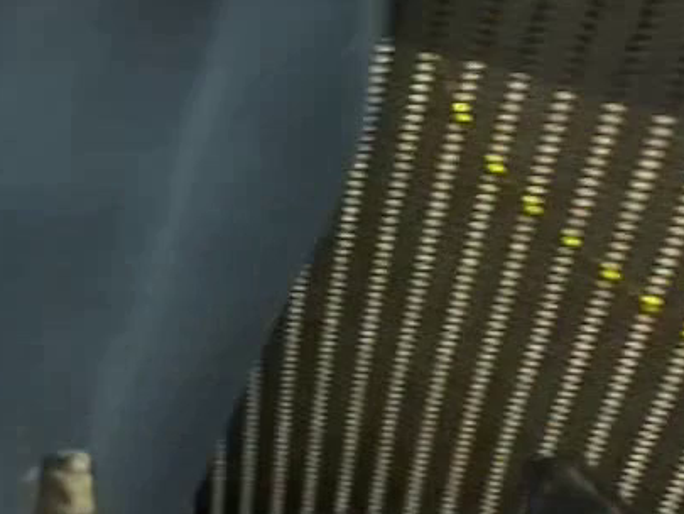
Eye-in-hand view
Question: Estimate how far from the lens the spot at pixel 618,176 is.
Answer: approximately 296 millimeters

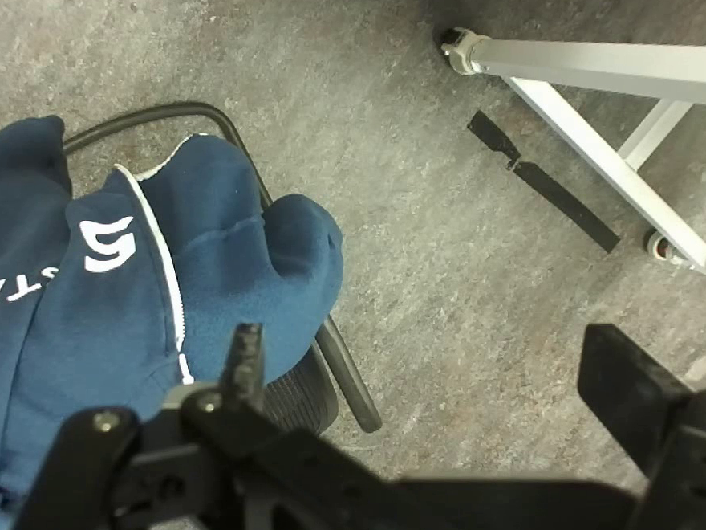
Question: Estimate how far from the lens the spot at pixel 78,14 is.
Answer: approximately 1107 millimeters

